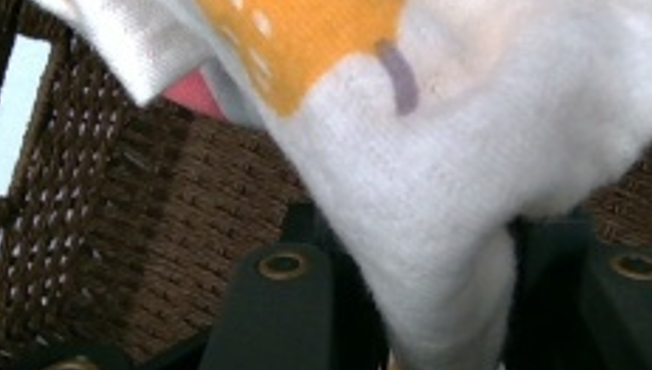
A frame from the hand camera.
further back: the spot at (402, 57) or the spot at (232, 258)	the spot at (232, 258)
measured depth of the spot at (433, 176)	6 cm
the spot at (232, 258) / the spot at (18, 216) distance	11 cm
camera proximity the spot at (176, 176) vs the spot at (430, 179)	the spot at (430, 179)
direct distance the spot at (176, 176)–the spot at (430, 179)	30 cm
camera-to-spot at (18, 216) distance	31 cm
